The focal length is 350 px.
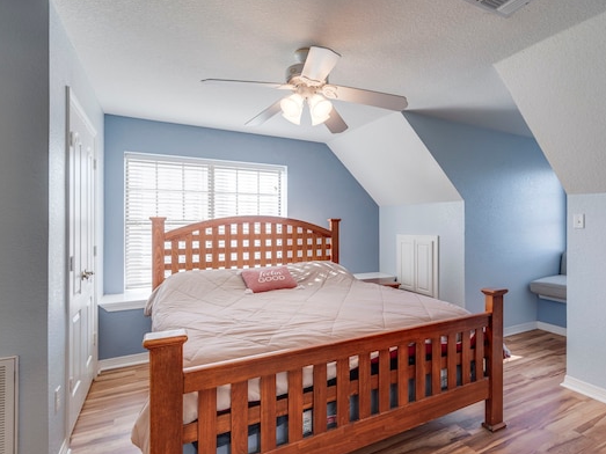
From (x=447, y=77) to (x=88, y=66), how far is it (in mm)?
2494

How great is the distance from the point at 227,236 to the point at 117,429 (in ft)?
6.02

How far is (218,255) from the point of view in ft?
11.8

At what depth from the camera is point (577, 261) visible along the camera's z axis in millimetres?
2633

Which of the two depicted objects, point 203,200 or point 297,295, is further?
point 203,200

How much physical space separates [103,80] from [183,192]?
1.36m

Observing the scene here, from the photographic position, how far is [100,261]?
3270 millimetres

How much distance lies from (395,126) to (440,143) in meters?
0.49

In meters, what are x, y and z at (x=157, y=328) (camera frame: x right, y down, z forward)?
(-0.94, 0.66, 2.35)

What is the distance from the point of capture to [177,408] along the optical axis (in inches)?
53.4

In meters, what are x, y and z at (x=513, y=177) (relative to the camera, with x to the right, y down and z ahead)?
(2.45, -0.57, 3.86)

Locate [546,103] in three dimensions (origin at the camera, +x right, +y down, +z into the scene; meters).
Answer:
(1.63, -0.83, 2.21)

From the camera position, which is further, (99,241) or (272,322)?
(99,241)

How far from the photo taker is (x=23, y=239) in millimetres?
1660

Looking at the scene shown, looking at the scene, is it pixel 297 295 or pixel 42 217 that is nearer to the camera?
pixel 42 217

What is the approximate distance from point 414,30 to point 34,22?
1.86m

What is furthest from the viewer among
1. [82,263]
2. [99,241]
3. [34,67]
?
[99,241]

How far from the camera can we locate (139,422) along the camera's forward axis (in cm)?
147

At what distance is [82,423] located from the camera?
236cm

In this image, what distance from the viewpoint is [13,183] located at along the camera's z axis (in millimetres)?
1639

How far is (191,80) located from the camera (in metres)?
2.64

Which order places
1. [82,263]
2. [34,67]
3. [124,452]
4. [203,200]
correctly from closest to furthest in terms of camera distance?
[34,67] < [124,452] < [82,263] < [203,200]

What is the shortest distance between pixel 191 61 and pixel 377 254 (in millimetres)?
3345
